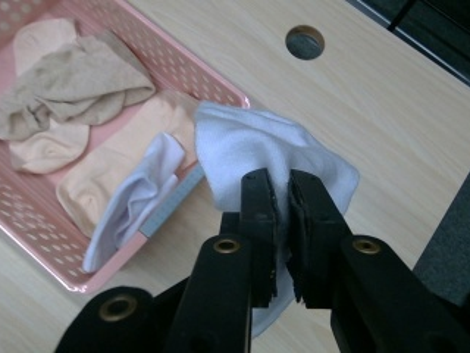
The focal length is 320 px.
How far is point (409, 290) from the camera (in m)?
0.057
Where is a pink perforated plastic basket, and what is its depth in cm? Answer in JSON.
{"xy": [13, 197], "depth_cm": 29.8}
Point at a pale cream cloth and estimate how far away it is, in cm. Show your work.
Position in the image: (87, 80)
Edge pixels: (44, 57), (76, 120)
Size in pixels = sqrt((76 - 44)^2 + (120 - 57)^2) = 71 px
Real size: about 7.5 cm
Distance = focal length * real size / size in pixels = 320 * 7.5 / 71 = 33.8 cm
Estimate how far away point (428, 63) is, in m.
0.404
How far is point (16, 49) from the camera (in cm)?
35.8
